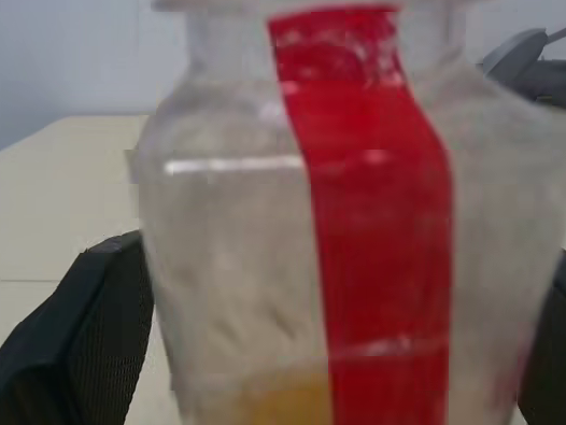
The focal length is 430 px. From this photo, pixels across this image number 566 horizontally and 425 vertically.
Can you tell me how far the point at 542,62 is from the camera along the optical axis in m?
0.456

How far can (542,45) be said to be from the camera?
1.430 feet

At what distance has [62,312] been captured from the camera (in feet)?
0.202

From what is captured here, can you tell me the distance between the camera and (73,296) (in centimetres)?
6.4

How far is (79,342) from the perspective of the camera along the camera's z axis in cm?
5.9

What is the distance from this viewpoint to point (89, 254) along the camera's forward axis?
0.245 ft
